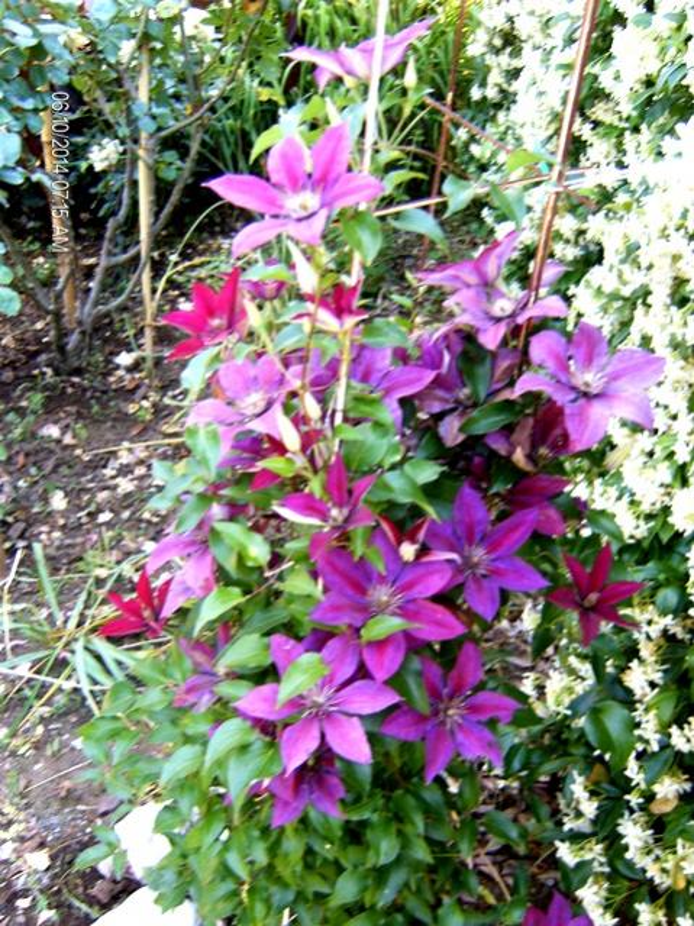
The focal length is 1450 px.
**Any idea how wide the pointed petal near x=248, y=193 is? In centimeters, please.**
2.4 centimeters

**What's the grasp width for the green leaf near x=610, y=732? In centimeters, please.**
4.1 centimeters

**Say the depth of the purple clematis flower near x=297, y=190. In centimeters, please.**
107.0 centimeters

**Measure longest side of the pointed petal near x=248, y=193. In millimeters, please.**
58 millimeters

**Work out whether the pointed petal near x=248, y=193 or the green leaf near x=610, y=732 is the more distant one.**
the green leaf

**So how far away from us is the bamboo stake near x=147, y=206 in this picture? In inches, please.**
89.3 inches

